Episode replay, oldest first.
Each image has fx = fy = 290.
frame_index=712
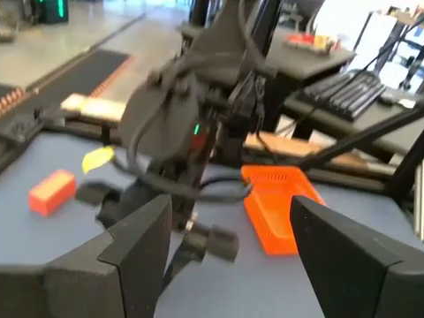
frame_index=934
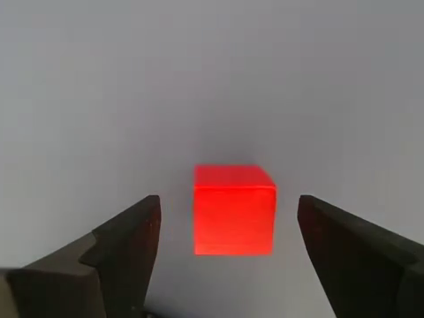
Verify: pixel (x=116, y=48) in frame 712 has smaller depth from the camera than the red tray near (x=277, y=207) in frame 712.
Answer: no
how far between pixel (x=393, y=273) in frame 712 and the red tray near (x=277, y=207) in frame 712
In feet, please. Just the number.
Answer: 1.5
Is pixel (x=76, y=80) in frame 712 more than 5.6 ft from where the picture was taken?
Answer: yes
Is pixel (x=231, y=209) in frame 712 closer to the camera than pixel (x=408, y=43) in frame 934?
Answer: no
